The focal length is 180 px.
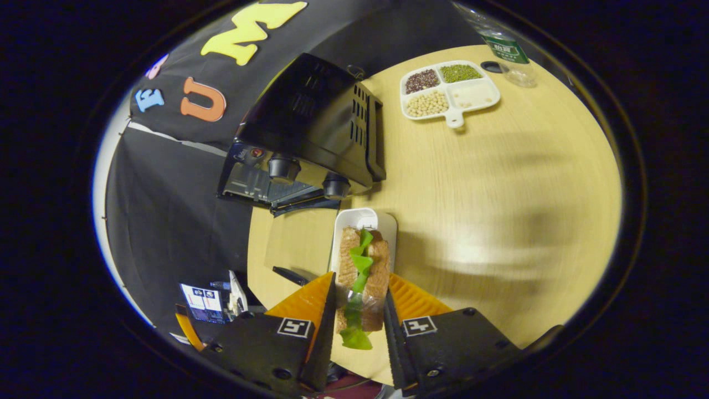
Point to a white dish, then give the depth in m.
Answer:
(365, 218), 0.234 m

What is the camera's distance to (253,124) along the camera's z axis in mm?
124

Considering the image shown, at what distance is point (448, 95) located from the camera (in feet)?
0.625

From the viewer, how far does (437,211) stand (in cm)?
18.7

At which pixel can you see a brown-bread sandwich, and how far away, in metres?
(363, 266), 0.108 metres

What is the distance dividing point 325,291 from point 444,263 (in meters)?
0.130

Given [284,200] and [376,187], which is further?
[284,200]

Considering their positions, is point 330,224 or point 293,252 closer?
point 330,224

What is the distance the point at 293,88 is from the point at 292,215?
0.354 m

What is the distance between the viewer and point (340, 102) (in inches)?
8.14

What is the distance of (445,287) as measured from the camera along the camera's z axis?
0.502ft

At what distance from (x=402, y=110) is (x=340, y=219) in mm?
210

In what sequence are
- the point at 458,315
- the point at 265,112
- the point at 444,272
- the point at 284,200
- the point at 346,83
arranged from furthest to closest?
1. the point at 284,200
2. the point at 346,83
3. the point at 444,272
4. the point at 265,112
5. the point at 458,315

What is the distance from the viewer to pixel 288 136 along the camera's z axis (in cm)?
14.7

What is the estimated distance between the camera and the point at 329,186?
20.8 centimetres

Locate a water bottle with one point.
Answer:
[501,46]

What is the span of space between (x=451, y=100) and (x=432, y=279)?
269 millimetres

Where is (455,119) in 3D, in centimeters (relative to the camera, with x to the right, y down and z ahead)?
(12.5, -12.0, 17.6)

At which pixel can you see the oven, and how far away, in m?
[311,128], 0.167 m

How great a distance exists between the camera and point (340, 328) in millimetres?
95

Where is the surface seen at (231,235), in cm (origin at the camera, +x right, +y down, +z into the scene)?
(-95.8, 28.4, 109.8)
